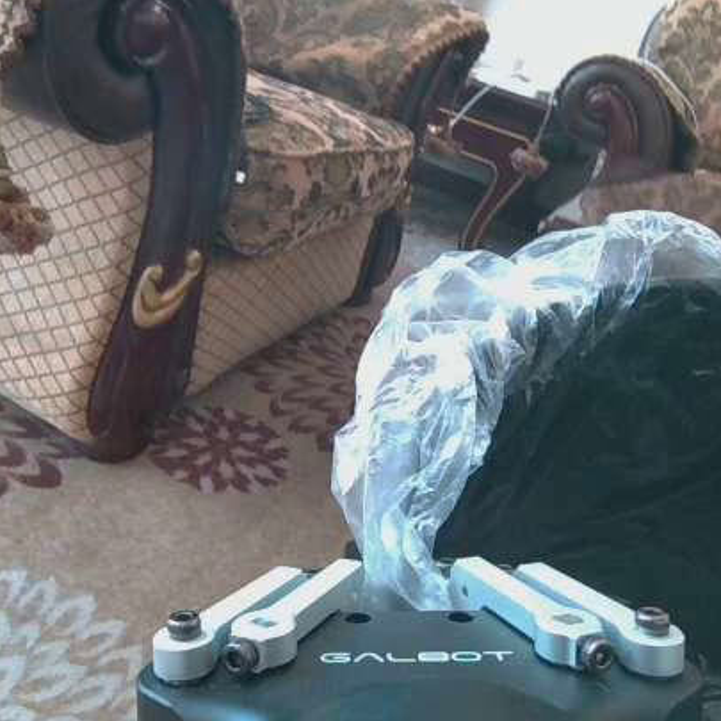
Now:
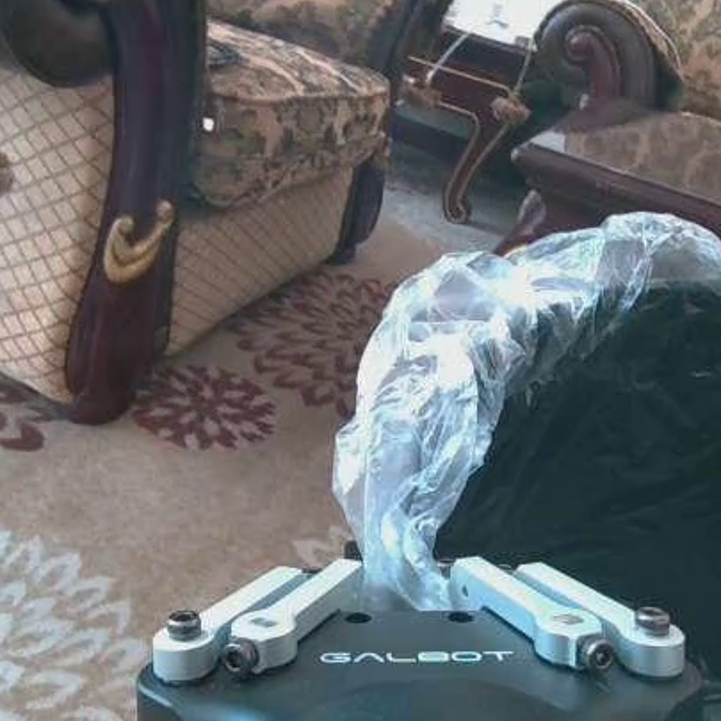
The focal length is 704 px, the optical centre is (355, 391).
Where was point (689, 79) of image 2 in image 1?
[705, 137]
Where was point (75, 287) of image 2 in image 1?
[103, 331]
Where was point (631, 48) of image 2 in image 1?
[649, 107]
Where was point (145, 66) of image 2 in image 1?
[184, 124]
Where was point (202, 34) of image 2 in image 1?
[240, 94]
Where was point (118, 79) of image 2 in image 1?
[158, 135]
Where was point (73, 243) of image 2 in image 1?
[104, 288]
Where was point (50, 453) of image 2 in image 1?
[68, 491]
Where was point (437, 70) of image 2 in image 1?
[459, 119]
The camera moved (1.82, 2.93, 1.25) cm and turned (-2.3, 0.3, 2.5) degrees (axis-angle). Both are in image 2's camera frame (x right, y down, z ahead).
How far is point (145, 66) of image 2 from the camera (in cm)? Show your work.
Match in image 1: (184, 124)
Lens distortion: small
Without the rotation = (184, 124) rotated by (2.3, -0.3, -2.5) degrees = (165, 99)
Disparity in y = 99 - 66 = 33 px
Pixels from centre = 99 - 391 = -292 px
Depth = (focal length · move down - pixels from centre · move ahead) / disparity = (704 · 2.93 - (-292) · 1.25) / 33 = (2062.72 - (-365)) / 33 = 2427.72 / 33 = 73.6 cm
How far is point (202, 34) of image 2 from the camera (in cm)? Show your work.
Match in image 1: (240, 94)
Lens distortion: small
Without the rotation = (240, 94) rotated by (2.3, -0.3, -2.5) degrees = (220, 65)
Disparity in y = 65 - 34 = 31 px
Pixels from centre = 65 - 391 = -326 px
Depth = (focal length · move down - pixels from centre · move ahead) / disparity = (704 · 2.93 - (-326) · 1.25) / 31 = (2062.72 - (-407.5)) / 31 = 2470.22 / 31 = 79.7 cm
